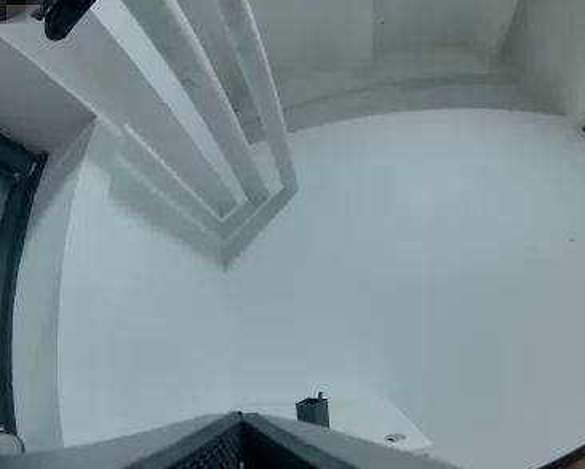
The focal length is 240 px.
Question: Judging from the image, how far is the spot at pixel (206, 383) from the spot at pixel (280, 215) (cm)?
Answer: approx. 103.1 centimetres

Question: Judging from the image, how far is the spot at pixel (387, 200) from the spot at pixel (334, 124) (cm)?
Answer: approx. 69.7 centimetres

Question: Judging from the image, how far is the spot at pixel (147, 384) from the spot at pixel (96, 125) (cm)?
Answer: approx. 82.6 centimetres

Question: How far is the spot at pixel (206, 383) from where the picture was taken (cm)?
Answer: approx. 88.7 centimetres

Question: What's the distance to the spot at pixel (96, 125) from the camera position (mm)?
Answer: approx. 573 millimetres

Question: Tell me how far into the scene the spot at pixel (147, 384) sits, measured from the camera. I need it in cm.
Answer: approx. 56.4 centimetres

